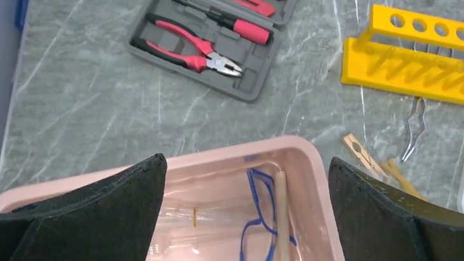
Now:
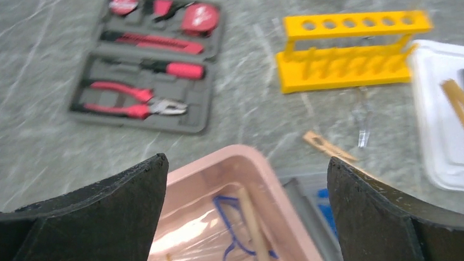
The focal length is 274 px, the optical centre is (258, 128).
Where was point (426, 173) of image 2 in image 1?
[458, 203]
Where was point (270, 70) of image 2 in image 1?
[335, 54]
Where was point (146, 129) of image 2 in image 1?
[199, 82]
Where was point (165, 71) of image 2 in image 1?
[232, 26]
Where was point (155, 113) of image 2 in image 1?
[211, 69]
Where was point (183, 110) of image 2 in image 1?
[239, 73]
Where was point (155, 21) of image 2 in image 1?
out of view
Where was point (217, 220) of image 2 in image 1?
[247, 190]
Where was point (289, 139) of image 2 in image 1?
[334, 131]
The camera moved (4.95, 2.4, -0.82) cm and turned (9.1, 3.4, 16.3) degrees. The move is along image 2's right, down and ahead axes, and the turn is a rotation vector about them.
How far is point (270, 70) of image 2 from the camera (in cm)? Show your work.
In image 1: (335, 54)
Lens distortion: small
Without the rotation = (335, 54) rotated by (-9.1, -3.4, -16.3) degrees = (299, 84)
Shift in x = 299 − 270 = 29 px
Pixels from centre = 299 − 258 = 41 px
Depth = (focal length × move right − pixels from centre × move ahead) / shift = (274 × 4.95 − 41 × (-0.82)) / 29 = (1356.3 − (-33.62)) / 29 = 1389.92 / 29 = 47.9 cm
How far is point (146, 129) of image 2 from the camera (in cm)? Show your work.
In image 1: (199, 82)
Lens distortion: small
Without the rotation = (199, 82) rotated by (-9.1, -3.4, -16.3) degrees = (178, 146)
Shift in x = 178 − 146 = 32 px
Pixels from centre = 178 − 258 = -80 px
Depth = (focal length × move right − pixels from centre × move ahead) / shift = (274 × 4.95 − (-80) × (-0.82)) / 32 = (1356.3 − 65.6) / 32 = 1290.7 / 32 = 40.3 cm
